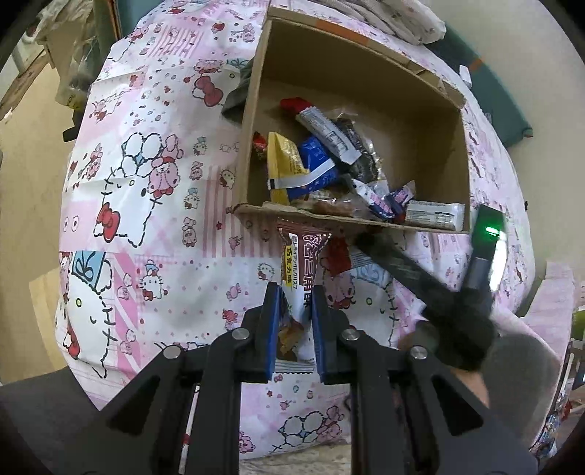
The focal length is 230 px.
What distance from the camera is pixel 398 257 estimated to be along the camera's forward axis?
6.50 inches

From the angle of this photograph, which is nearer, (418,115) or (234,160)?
(234,160)

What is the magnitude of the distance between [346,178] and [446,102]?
0.639 ft

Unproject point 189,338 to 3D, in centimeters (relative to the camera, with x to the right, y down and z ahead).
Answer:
(-10.0, 10.0, 18.3)

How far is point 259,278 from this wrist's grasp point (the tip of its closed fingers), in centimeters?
9.8

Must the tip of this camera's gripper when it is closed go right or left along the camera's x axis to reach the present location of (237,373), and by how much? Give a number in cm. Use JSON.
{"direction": "left", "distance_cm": 1.8}

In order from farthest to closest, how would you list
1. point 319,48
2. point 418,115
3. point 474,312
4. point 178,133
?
1. point 418,115
2. point 178,133
3. point 319,48
4. point 474,312

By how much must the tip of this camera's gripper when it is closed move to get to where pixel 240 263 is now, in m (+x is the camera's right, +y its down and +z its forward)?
(-0.053, -0.005, 0.088)

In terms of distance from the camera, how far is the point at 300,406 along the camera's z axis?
191 mm

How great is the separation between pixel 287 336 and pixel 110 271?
18.9 centimetres

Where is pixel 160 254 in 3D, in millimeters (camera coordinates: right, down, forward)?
(-129, 20, 189)

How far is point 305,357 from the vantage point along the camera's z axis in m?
0.11

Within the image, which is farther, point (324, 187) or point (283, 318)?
point (324, 187)

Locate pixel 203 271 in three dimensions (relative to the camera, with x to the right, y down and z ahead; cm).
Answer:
(-8.7, 3.6, 20.3)

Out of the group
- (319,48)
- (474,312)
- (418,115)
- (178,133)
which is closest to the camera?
(474,312)

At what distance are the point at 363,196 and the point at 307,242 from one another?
151 mm

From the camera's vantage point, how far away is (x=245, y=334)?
0.08 m

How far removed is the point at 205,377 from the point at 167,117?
28.8cm

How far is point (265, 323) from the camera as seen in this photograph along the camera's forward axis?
0.09m

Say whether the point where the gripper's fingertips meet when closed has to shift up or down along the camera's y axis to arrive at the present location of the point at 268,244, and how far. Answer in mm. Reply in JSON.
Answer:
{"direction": "up", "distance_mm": 24}

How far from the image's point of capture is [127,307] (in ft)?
0.55

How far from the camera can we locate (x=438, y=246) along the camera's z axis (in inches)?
12.42

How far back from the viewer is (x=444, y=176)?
0.27 metres

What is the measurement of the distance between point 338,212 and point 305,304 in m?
0.15

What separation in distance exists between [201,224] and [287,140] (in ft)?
0.38

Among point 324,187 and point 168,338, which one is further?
point 324,187

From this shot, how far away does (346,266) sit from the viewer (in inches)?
10.13
